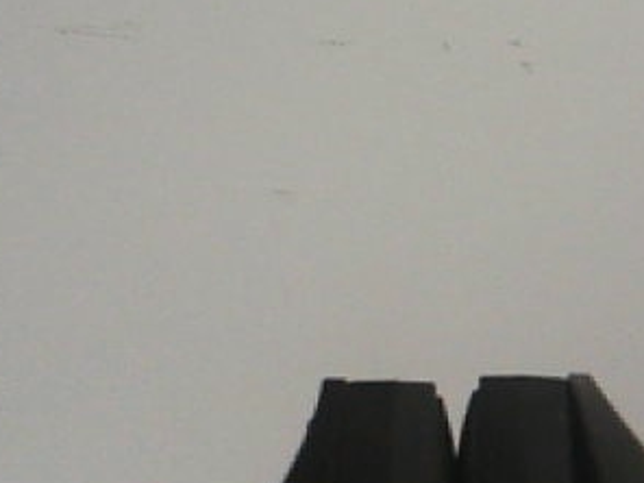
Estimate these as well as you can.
point column 105, row 468 z distance from camera (cm)	82.0
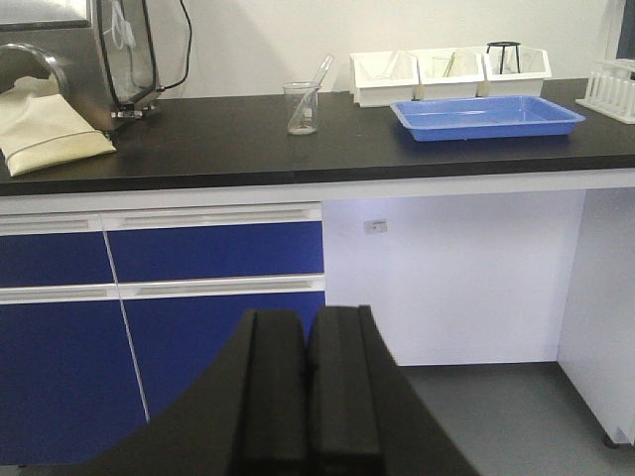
point column 595, row 321 z distance from camera (cm)	120.4
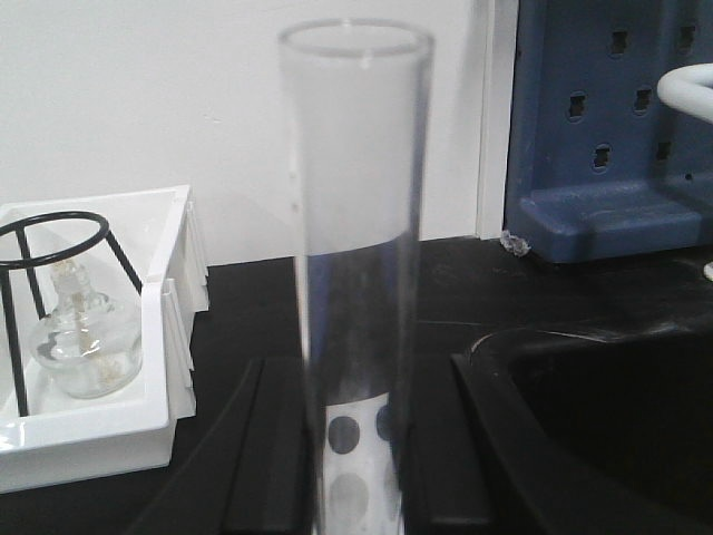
point column 54, row 180 z distance from camera (cm)	53.1
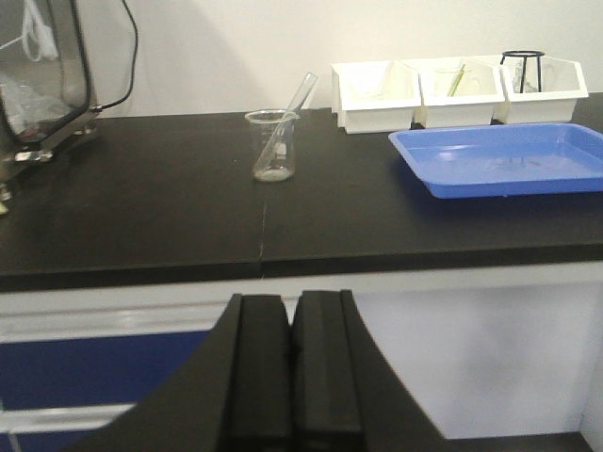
point column 397, row 201 z distance from camera (cm)	62.4
